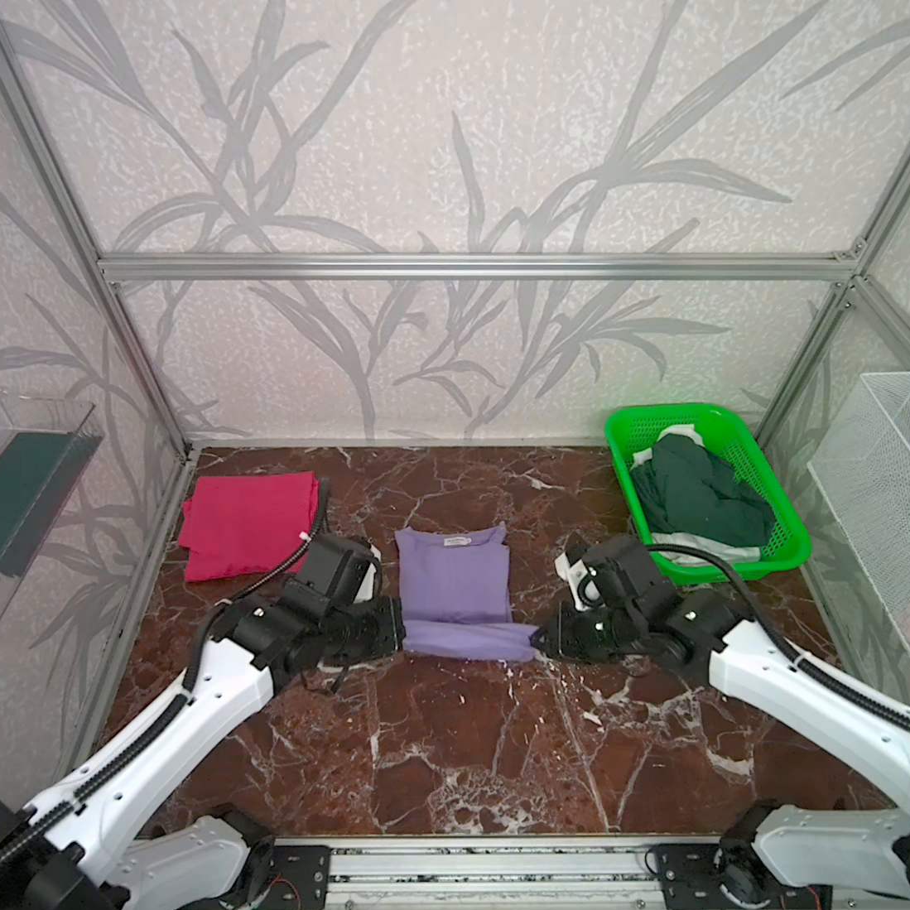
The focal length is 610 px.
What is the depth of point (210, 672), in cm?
50.0
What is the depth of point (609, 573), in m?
0.638
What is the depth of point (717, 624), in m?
0.566
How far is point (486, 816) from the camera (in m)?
0.803
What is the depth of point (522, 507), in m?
1.145
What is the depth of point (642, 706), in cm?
89.7
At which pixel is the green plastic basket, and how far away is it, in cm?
(790, 550), 100.2 cm
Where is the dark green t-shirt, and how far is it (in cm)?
(684, 481), 102.4 cm
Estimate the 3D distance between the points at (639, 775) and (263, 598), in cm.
58.7
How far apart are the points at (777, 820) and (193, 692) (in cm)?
59.9
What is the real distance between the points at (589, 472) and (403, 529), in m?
0.388
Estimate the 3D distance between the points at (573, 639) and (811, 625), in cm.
52.2
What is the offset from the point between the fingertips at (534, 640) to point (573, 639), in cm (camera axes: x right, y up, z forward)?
3.2, 2.3, -9.6
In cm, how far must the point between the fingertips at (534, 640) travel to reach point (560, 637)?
10.9
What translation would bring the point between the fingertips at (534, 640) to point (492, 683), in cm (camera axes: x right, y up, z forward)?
-4.7, -9.1, 11.1
